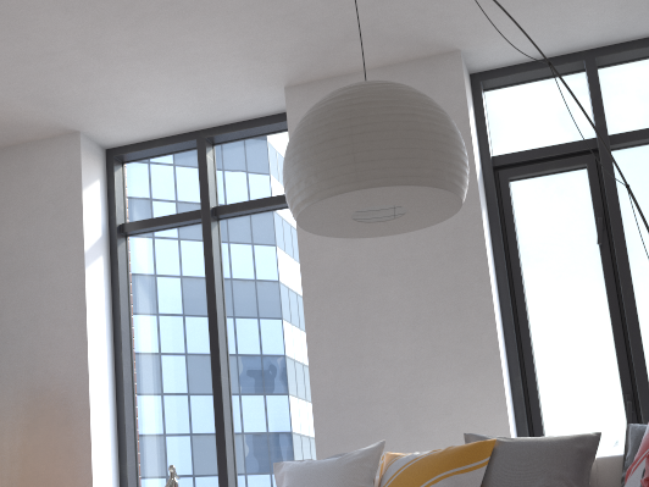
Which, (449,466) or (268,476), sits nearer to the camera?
(449,466)

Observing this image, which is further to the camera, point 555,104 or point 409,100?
point 555,104

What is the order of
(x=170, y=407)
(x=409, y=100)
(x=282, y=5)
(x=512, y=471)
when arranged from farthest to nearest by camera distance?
1. (x=170, y=407)
2. (x=282, y=5)
3. (x=512, y=471)
4. (x=409, y=100)

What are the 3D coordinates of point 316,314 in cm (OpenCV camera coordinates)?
(-4, 38, 581)

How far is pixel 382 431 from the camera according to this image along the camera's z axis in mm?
5561

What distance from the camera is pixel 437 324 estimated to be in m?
5.63

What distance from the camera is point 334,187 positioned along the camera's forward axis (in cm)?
329

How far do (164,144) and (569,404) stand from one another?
286 centimetres

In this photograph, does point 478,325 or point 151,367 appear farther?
point 151,367

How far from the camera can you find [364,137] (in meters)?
3.28

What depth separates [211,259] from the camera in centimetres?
643

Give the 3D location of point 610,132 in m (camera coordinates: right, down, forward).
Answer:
(1.56, -0.61, 6.12)

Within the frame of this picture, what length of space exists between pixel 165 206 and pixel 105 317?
2.67 ft

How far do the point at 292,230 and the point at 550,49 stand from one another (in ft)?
5.81

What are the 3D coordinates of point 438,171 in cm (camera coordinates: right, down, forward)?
(34, -22, 332)

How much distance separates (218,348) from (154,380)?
0.51 metres

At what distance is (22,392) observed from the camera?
617 centimetres

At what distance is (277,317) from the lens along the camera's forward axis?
6.36m

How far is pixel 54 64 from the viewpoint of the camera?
5.62 m

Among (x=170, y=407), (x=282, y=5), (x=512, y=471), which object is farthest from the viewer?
(x=170, y=407)

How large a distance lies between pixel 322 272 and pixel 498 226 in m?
1.00

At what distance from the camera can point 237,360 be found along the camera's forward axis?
6.36 meters

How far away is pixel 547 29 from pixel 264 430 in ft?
8.83
